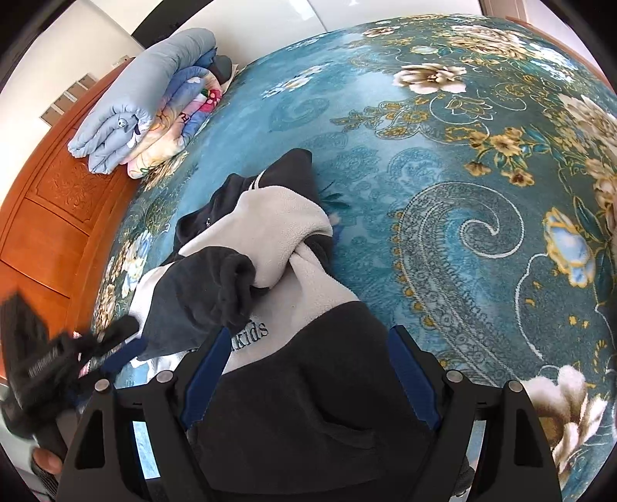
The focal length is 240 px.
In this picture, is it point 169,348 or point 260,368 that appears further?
point 169,348

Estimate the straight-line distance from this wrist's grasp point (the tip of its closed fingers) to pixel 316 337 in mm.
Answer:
59

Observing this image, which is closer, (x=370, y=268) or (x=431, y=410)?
(x=431, y=410)

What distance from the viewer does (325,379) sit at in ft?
0.57

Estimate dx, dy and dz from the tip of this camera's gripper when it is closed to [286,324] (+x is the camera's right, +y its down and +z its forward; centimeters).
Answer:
(-2.2, 2.2, 9.9)

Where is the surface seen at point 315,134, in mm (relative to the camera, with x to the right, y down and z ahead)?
(13, -218, 353)

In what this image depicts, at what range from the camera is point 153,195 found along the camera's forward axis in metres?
0.65

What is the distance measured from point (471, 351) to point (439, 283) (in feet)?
0.22

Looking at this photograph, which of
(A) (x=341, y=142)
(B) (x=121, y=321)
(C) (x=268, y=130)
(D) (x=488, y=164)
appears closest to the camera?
(B) (x=121, y=321)

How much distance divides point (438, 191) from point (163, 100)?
0.86m

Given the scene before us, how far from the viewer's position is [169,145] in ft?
2.15

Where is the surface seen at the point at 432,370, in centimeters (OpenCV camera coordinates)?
(4.7, 3.9, 7.4)

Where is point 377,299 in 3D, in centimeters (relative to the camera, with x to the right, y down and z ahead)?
(6.3, 3.0, 20.6)

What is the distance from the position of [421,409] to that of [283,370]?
15.3 cm

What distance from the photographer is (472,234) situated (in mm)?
182

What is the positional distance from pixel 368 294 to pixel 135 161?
1.00m

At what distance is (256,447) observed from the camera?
17.2 cm

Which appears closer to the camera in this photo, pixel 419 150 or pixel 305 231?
pixel 305 231

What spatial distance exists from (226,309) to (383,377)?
15.5cm

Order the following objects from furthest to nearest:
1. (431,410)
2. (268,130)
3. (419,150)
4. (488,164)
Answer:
(268,130)
(419,150)
(488,164)
(431,410)

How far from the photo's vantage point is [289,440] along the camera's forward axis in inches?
6.47

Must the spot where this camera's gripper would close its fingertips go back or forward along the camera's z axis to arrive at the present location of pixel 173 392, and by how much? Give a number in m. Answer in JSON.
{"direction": "back", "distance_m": 0.064}

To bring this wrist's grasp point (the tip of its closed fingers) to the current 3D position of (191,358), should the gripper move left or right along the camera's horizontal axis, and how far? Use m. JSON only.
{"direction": "left", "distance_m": 0.049}

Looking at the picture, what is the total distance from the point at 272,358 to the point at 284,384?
0.03 m

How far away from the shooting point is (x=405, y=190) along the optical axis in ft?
0.77

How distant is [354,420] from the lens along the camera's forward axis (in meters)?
0.15

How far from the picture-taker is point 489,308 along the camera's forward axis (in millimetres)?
152
